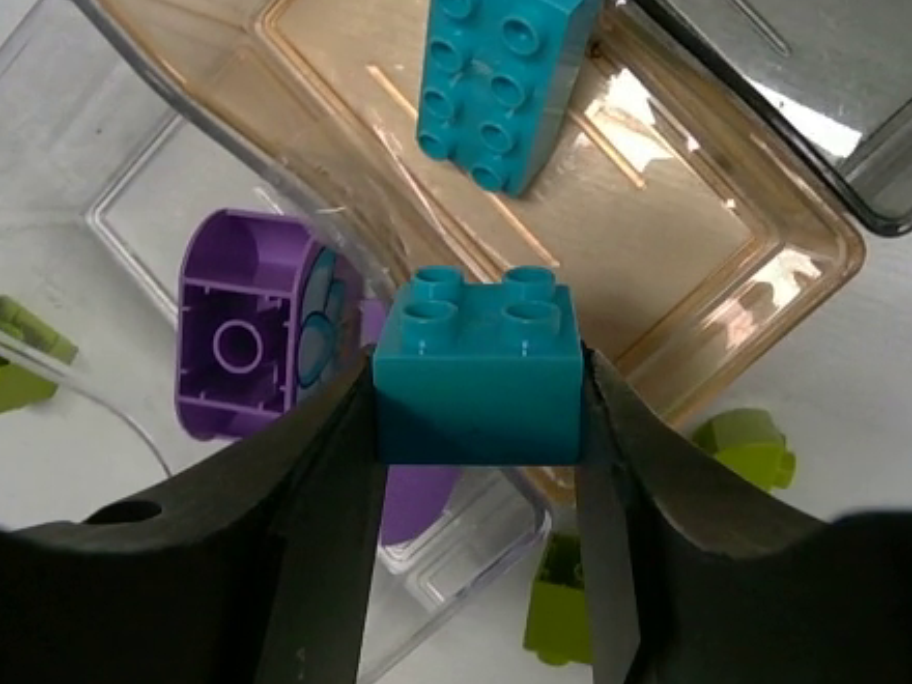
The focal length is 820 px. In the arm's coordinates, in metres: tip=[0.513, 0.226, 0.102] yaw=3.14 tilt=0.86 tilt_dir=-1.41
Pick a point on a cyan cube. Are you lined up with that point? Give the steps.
Cyan cube: at (477, 349)
Spot straight below the gripper: (484, 367)
Offset right in the picture ≈ 0.004 m
Offset up in the picture ≈ 0.006 m
Picture right, in the arm's axes = (cos(yaw), sin(yaw)) = (cos(3.14), sin(3.14)) = (-1.000, 0.002)
Picture up, in the arm's axes = (-sin(yaw), cos(yaw)) = (-0.002, -1.000)
Move = offset right × picture right + offset up × picture up = 0.004 × (-1.000, 0.002) + 0.006 × (-0.002, -1.000) = (-0.004, -0.006) m
Target = tip + move = (0.513, 0.226) + (-0.004, -0.006) = (0.509, 0.220) m
Length of the move = √((-0.004)² + (-0.006)²) = 0.007 m
Lined up (within 0.02 m)? 0.007 < 0.02, so yes
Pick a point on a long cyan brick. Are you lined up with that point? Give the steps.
Long cyan brick: at (508, 48)
Spot straight below the gripper: (484, 367)
Offset right in the picture ≈ 0.000 m
Offset up in the picture ≈ 0.063 m
Picture right, in the arm's axes = (cos(yaw), sin(yaw)) = (cos(3.14), sin(3.14)) = (-1.000, 0.002)
Picture up, in the arm's axes = (-sin(yaw), cos(yaw)) = (-0.002, -1.000)
Move = offset right × picture right + offset up × picture up = 0.000 × (-1.000, 0.002) + 0.063 × (-0.002, -1.000) = (0.000, -0.063) m
Target = tip + move = (0.513, 0.226) + (0.000, -0.063) = (0.513, 0.163) m
Length of the move = √(0.000² + (-0.063)²) = 0.063 m
Lined up (within 0.02 m)? 0.063 ≥ 0.02, so no
